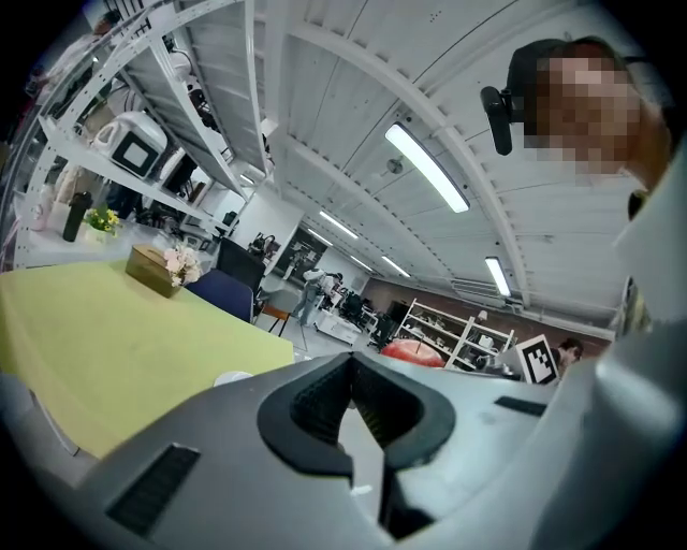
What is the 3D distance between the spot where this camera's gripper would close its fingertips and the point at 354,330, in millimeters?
3786

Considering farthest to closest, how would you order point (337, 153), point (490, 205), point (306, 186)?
point (306, 186) > point (337, 153) > point (490, 205)

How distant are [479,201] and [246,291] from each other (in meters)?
2.669

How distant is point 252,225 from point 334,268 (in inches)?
119.17

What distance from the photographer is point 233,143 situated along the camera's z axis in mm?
1343

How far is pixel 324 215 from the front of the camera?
4.022 meters

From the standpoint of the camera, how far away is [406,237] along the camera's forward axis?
334.1 centimetres

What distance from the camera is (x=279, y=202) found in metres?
4.855

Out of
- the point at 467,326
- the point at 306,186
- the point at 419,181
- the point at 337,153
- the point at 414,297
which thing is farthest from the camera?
the point at 414,297

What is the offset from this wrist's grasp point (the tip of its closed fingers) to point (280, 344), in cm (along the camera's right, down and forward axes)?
(-29.2, 25.4, 53.2)

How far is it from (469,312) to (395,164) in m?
3.840

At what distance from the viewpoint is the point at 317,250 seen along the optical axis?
4981 millimetres

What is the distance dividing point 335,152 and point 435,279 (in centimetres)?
402.5

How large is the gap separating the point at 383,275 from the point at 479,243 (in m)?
3.020

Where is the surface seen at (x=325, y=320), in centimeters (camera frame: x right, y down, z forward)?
(-43.9, 101.4, 338.7)

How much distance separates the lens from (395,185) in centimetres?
235.8

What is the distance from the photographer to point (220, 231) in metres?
4.456

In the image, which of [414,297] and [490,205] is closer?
[490,205]

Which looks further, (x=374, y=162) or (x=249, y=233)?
(x=249, y=233)

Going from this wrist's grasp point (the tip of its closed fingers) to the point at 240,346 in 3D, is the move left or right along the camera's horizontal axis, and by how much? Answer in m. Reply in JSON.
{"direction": "left", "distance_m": 0.369}

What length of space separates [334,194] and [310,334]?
3.172 meters

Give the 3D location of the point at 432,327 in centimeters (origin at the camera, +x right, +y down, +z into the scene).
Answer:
(222.4, 138.9, 379.9)

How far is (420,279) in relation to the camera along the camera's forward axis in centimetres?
452.0

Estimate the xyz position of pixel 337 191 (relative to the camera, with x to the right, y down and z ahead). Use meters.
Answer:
(-0.195, -1.853, 3.424)

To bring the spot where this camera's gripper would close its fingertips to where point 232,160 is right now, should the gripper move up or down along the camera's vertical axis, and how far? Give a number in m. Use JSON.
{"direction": "up", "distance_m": 1.560}

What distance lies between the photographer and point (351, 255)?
4.916 meters

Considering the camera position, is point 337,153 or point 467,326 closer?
point 337,153
